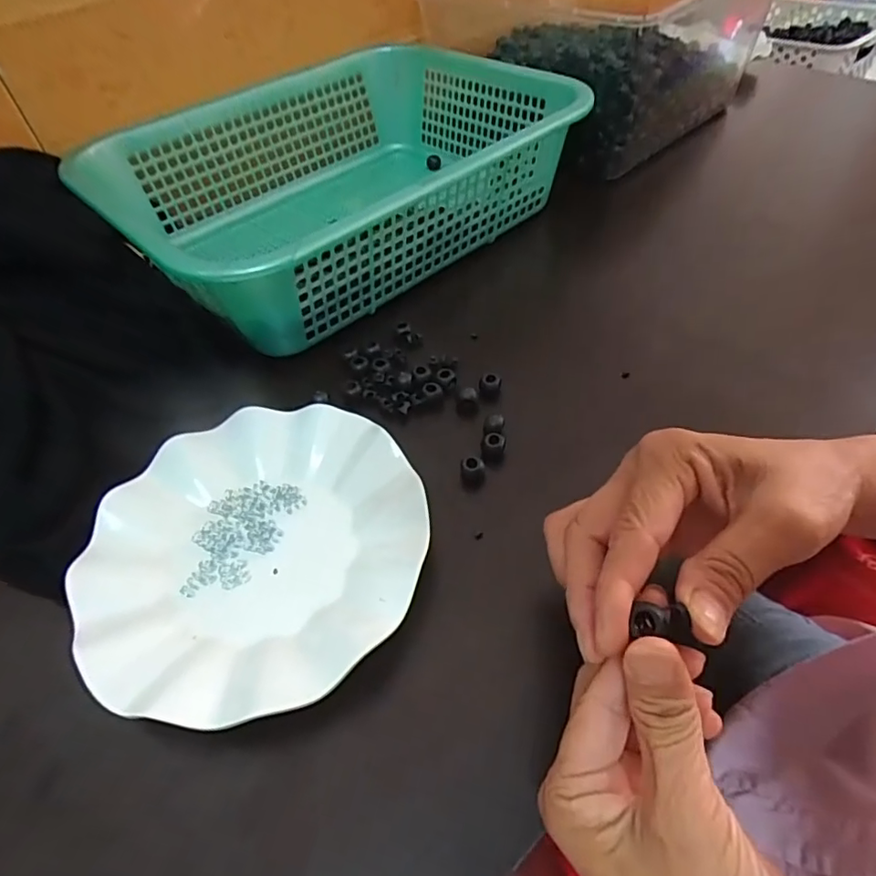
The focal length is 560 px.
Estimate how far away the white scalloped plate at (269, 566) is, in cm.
30.9
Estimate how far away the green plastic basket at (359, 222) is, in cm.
49.8
